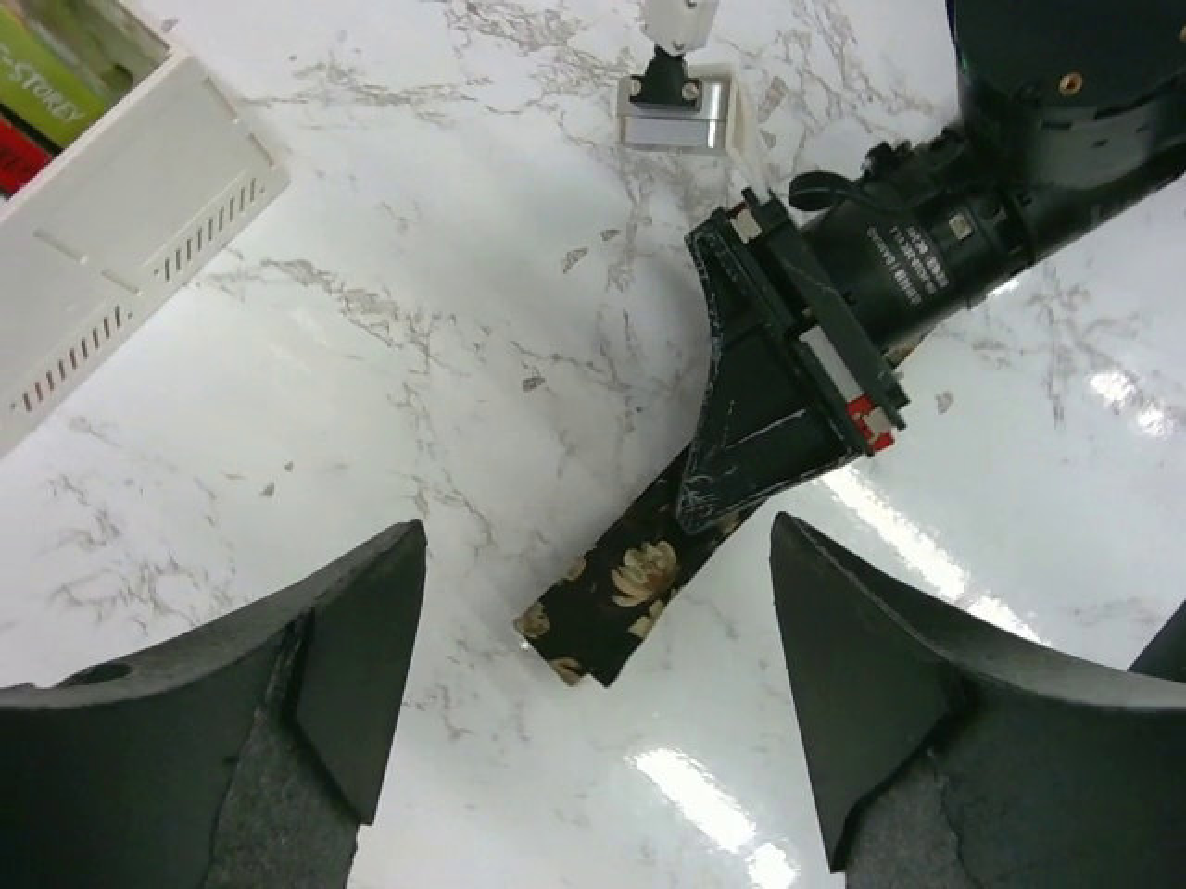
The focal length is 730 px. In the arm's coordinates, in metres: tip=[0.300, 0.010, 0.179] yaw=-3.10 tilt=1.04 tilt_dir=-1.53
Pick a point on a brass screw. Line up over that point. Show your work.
Brass screw: at (1068, 80)
Where the gripper would land: (602, 550)
Error right in the picture ~ 0.105 m
Error up in the picture ~ 0.099 m
Picture right, in the arm's axes = (cos(yaw), sin(yaw)) = (cos(-3.10), sin(-3.10)) = (-0.999, -0.042)
Picture up, in the arm's axes = (-sin(yaw), cos(yaw)) = (0.042, -0.999)
Move = error right * picture right + error up * picture up = 0.105 * (-0.999, -0.042) + 0.099 * (0.042, -0.999) = (-0.101, -0.103) m
Goal = tip + move = (0.300, 0.010) + (-0.101, -0.103) = (0.199, -0.093) m
Length of the move = sqrt((-0.101)**2 + (-0.103)**2) = 0.144 m
Lined up before the move (within 0.02 m)? 0.144 >= 0.02, so no
